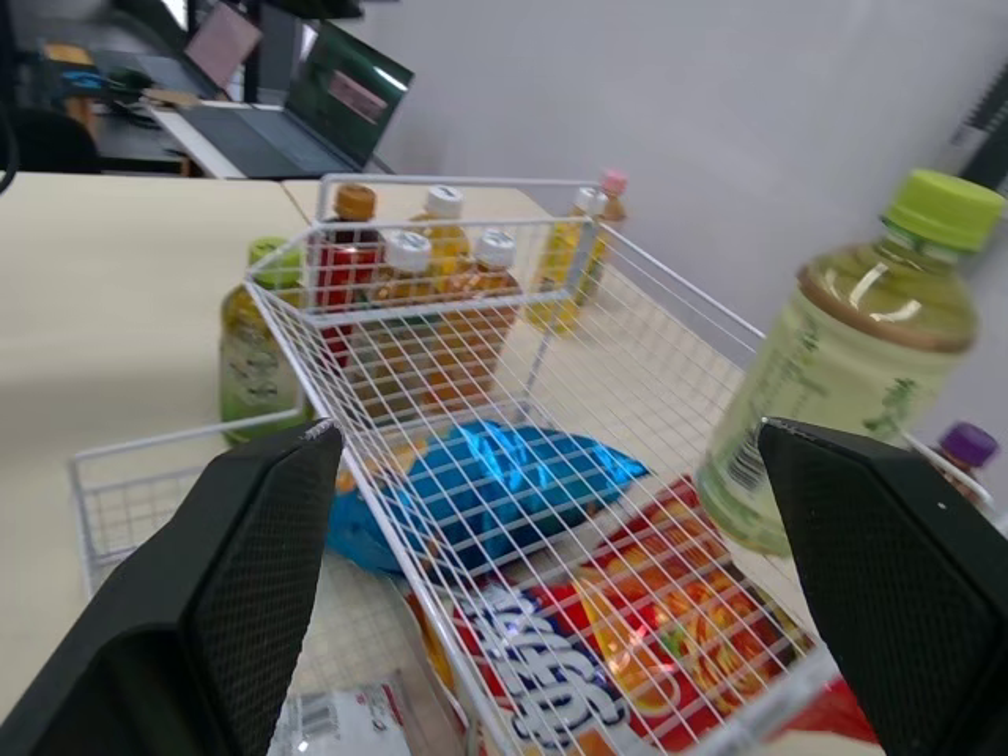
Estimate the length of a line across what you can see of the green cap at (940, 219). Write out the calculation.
Actual size ≈ 2.0 cm
Edge pixels: (932, 242), (955, 179)
Size in the image = √((955 − 932)² + (242 − 179)²) = 67 px
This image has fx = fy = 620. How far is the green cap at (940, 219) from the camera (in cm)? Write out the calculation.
Depth = focal length × actual size ÷ size in the image = 620 × 2.0 ÷ 67 = 18.5 cm
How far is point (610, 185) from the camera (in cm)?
61.5
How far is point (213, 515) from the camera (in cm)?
6.5
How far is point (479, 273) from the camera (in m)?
0.438
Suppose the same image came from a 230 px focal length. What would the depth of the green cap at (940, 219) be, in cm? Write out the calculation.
Depth = focal length × actual size ÷ size in the image = 230 × 2.0 ÷ 67 = 6.9 cm
